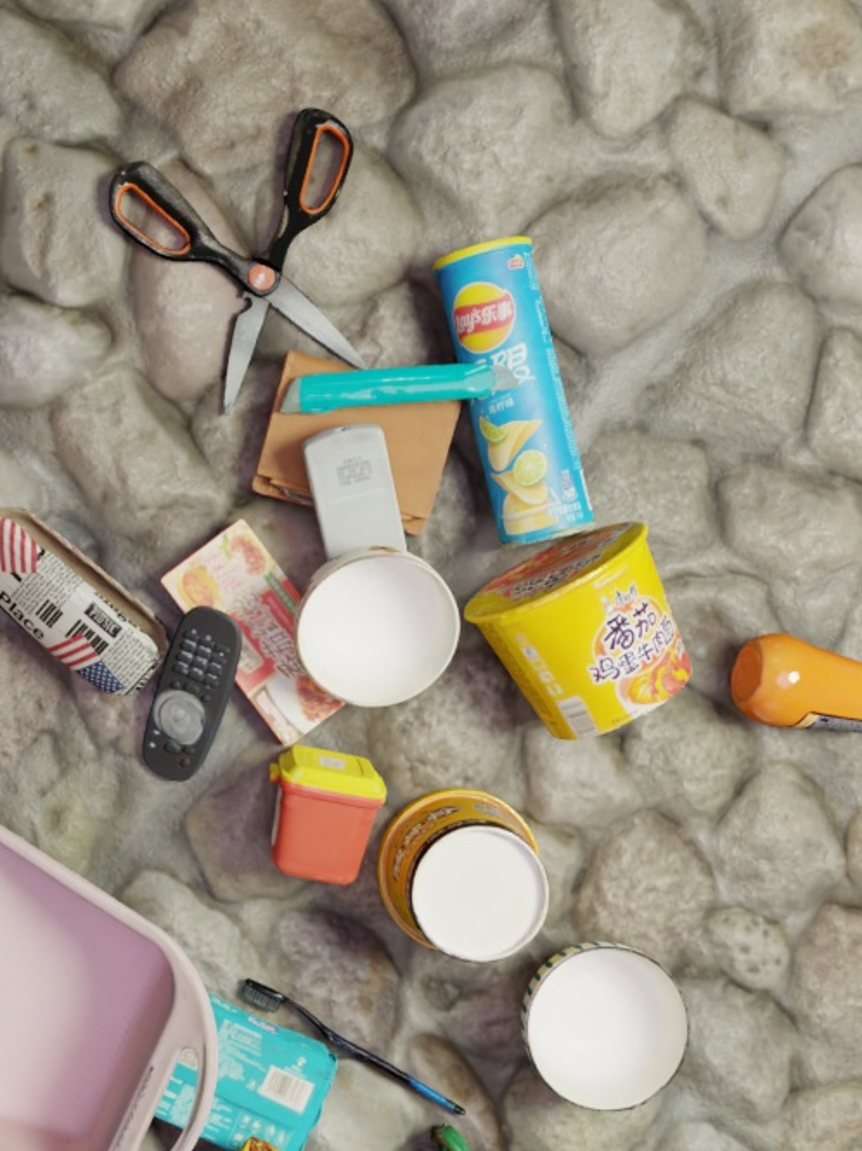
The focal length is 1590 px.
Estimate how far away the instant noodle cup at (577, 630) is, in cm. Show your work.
Edge pixels: (479, 630), (647, 528)
True size ≈ 13.7 cm
Size in pixels = √((647 − 479)² + (630 − 528)²) = 197 px
Distance from the camera = focal length × true size / size in pixels = 1590 × 13.7 / 197 = 110.6 cm
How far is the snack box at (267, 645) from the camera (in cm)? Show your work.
Edge pixels: (200, 547), (328, 718)
True size ≈ 15.4 cm
Size in pixels = √((328 − 200)² + (718 − 547)²) = 214 px
Distance from the camera = focal length × true size / size in pixels = 1590 × 15.4 / 214 = 114.4 cm
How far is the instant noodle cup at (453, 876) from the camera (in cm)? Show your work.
Edge pixels: (463, 789), (464, 960)
True size ≈ 12.0 cm
Size in pixels = √((464 − 463)² + (960 − 789)²) = 171 px
Distance from the camera = focal length × true size / size in pixels = 1590 × 12.0 / 171 = 111.6 cm
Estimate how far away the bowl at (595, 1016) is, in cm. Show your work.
Edge pixels: (605, 942), (605, 1111)
True size ≈ 12.1 cm
Size in pixels = 1111 − 942 = 169 px
Distance from the camera = focal length × true size / size in pixels = 1590 × 12.1 / 169 = 113.8 cm
